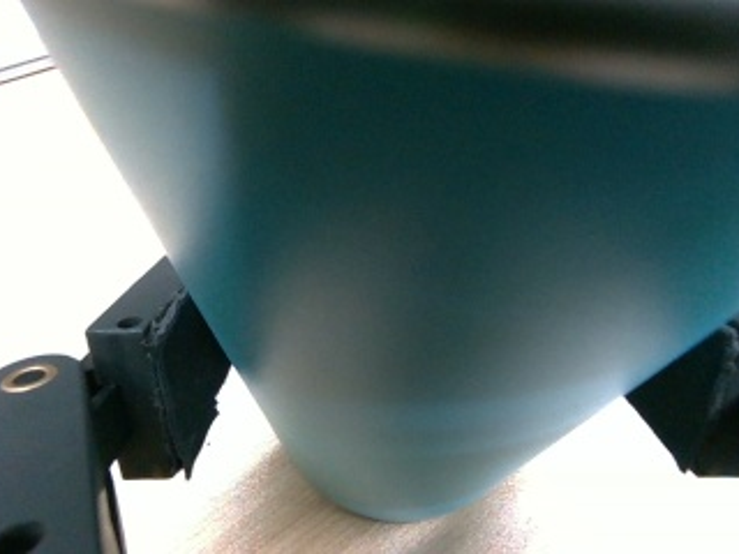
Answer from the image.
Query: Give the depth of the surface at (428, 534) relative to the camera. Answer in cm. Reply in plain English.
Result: Looking through the camera, the surface at (428, 534) is about 10.8 centimetres away.
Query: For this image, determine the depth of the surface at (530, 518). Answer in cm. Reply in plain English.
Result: From where the picture was taken, the surface at (530, 518) is about 11.1 centimetres away.
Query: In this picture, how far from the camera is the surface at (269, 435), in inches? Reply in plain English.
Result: From where the picture was taken, the surface at (269, 435) is about 4.7 inches away.
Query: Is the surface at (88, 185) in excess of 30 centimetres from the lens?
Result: No
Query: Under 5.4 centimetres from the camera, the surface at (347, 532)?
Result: No
